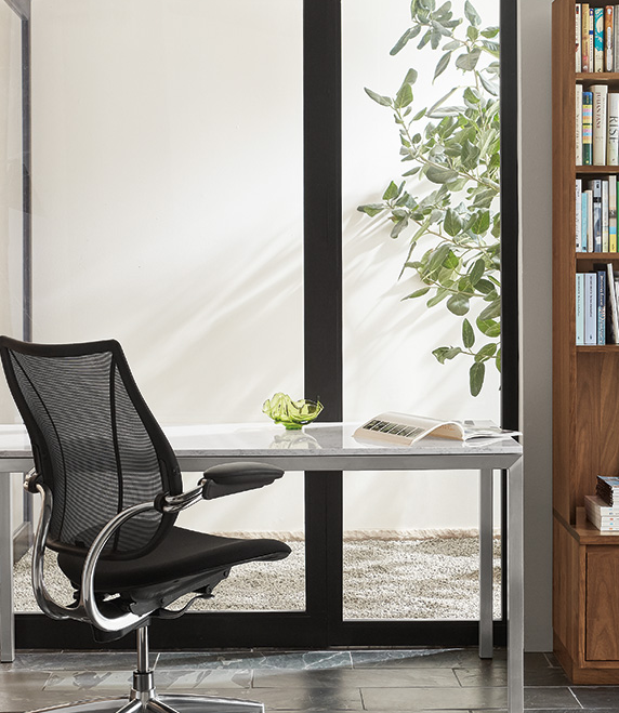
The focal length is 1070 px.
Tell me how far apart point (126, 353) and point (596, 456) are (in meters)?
1.71

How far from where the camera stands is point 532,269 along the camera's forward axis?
3.79 meters

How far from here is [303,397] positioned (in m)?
3.86

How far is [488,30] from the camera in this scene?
3818 millimetres

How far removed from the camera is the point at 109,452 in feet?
8.94

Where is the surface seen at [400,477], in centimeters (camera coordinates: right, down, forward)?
(33, 44, 390)

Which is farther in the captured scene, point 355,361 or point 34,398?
point 355,361

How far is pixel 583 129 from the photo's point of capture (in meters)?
3.53

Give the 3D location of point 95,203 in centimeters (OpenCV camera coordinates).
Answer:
(-77, -55, 381)

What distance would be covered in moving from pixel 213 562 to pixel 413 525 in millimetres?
1313

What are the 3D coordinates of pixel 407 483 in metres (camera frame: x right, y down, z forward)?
(0.35, 0.46, 3.89)

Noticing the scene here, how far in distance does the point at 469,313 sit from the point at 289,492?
3.02ft

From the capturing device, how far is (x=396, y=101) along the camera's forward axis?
12.5 feet

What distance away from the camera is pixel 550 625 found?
386 centimetres

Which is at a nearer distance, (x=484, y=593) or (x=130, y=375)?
(x=130, y=375)

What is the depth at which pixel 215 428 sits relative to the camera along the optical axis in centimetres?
365

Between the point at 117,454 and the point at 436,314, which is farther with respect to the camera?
the point at 436,314

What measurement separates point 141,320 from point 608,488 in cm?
171

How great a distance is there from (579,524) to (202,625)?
1.38 m

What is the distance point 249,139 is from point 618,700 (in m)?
2.25

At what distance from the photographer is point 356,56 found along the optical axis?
3.80m
